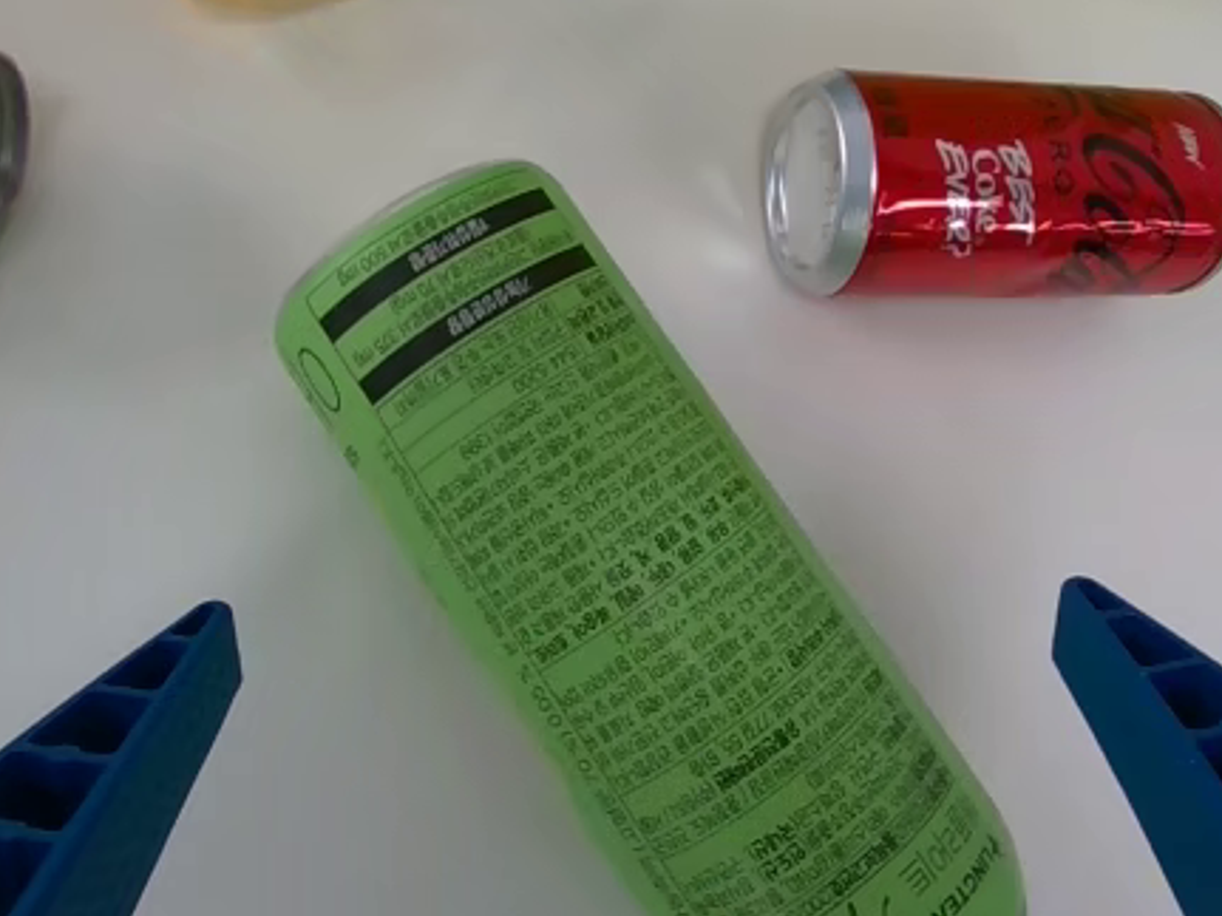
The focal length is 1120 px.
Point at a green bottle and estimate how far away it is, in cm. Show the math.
Pixel: (636, 639)
Opposite edges: (581, 815), (867, 626)
Size in pixels = √((867 - 581)² + (815 - 626)²) = 343 px
Physical size ≈ 5.9 cm
Distance = focal length × physical size / size in pixels = 1120 × 5.9 / 343 = 19.3 cm
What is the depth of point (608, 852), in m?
0.19
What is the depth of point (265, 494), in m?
0.23
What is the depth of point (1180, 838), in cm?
11.0
